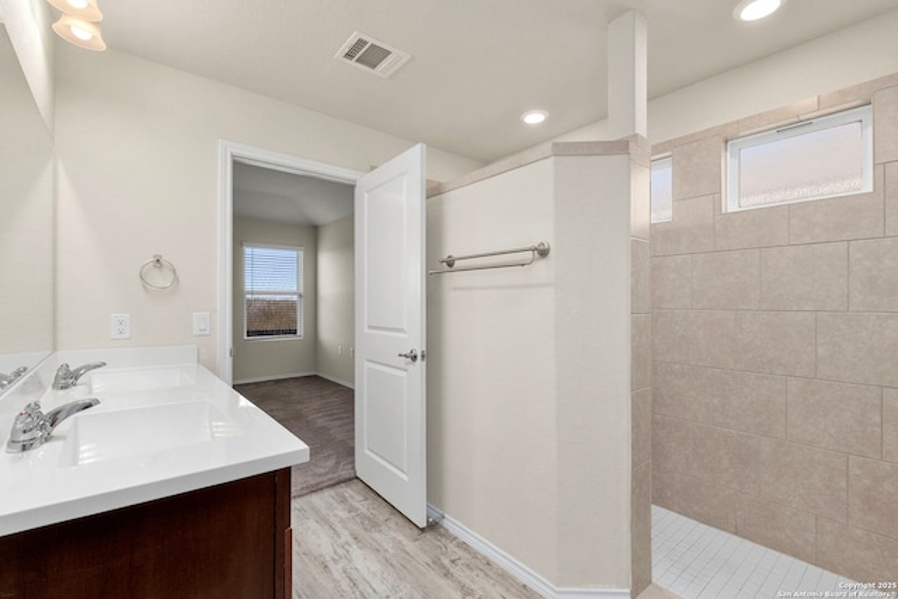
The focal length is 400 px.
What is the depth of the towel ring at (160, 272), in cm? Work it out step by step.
Endpoints: (138, 273), (177, 274)
Real size ~ 20.5 cm
Apparent size = sqrt((177 - 138)**2 + (274 - 273)**2) = 39 px
Depth = focal length * real size / apparent size = 400 * 20.5 / 39 = 210.3 cm
